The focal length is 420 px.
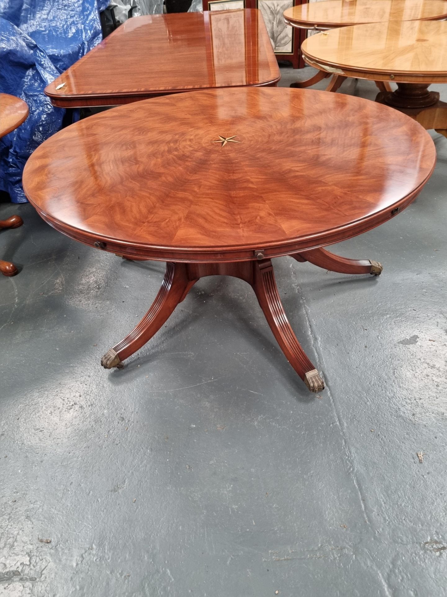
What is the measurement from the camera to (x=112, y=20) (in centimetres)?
344

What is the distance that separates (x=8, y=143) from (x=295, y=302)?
1863mm

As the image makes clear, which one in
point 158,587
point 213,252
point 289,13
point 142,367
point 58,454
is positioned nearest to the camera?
point 213,252

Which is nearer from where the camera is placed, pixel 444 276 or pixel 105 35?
pixel 444 276

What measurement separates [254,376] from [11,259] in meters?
1.38

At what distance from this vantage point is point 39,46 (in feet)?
8.43

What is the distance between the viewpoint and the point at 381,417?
4.11ft

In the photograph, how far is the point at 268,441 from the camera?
1214 mm

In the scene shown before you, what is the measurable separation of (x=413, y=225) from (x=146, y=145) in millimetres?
1428

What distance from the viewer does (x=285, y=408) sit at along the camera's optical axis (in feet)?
4.25

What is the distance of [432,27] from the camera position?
2398 mm

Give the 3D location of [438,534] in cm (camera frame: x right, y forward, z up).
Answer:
(51, 99, -56)

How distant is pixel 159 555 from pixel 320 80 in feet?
12.9

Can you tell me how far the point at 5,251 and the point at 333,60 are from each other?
6.07ft

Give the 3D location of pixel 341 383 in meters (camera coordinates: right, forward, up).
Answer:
(0.38, 1.35, -0.28)

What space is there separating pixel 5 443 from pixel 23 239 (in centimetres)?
124

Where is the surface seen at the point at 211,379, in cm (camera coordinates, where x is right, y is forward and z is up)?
(-4, 140, -27)

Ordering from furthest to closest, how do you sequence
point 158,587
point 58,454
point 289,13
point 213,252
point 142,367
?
point 289,13
point 142,367
point 58,454
point 158,587
point 213,252

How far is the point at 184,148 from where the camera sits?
119cm

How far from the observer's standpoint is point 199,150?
1.17 meters

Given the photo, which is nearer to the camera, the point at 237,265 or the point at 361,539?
the point at 361,539

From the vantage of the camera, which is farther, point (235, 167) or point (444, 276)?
point (444, 276)

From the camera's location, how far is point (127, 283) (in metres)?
1.84
